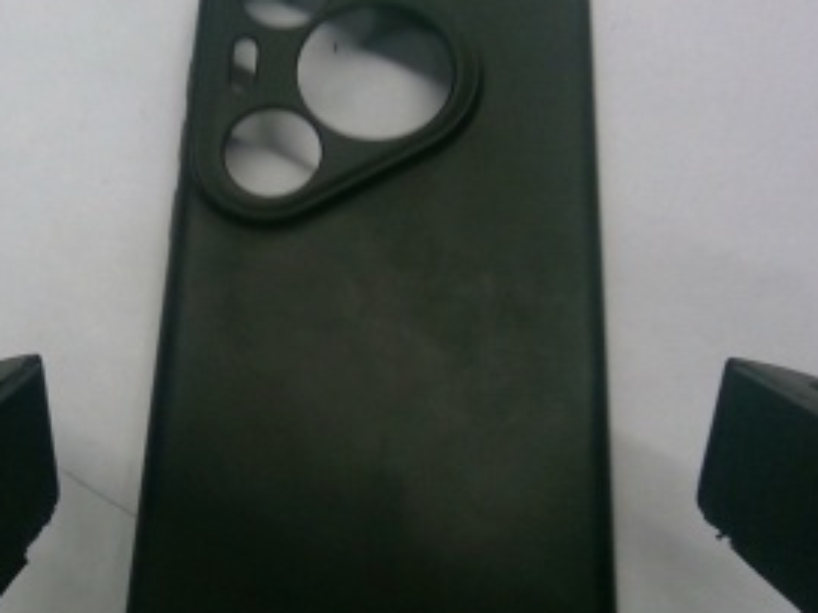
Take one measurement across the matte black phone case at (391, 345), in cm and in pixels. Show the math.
Actual span: about 7.5 cm
Edges: (160, 345), (599, 345)
Apparent span = 599 - 160 = 439 px
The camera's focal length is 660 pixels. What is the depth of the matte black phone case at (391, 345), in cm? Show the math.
Depth = focal length * actual span / apparent span = 660 * 7.5 / 439 = 11.3 cm
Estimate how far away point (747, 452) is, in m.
0.080
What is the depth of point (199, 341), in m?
0.113
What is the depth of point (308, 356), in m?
0.112
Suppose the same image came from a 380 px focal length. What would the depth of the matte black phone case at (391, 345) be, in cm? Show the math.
Depth = focal length * actual span / apparent span = 380 * 7.5 / 439 = 6.5 cm
